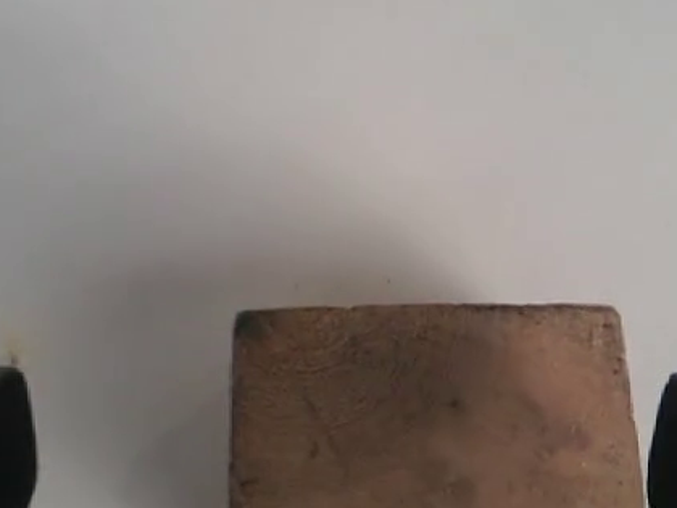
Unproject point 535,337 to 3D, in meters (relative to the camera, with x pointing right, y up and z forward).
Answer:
(0.039, -0.016, 0.156)

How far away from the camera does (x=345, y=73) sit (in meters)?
0.253

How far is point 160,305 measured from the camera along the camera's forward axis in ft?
0.779

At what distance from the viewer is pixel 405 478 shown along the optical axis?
15.0 cm

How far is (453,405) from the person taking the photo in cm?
15.3

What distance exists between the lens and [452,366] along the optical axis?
0.155 meters

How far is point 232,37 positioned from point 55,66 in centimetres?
5.7

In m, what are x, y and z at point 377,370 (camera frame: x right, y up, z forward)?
(0.008, -0.023, 0.154)

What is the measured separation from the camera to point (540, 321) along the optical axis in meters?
0.156

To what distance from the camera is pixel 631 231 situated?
0.240 metres

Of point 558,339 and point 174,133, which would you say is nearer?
point 558,339

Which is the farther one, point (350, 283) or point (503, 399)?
point (350, 283)

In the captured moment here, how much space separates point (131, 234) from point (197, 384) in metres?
0.050

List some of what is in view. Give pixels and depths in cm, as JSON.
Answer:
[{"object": "cube", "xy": [439, 491], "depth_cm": 15.0}]

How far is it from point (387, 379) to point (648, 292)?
117mm

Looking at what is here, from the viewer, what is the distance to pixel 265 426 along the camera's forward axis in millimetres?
152

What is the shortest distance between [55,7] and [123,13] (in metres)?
0.022

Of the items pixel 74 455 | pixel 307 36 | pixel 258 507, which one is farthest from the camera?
pixel 307 36
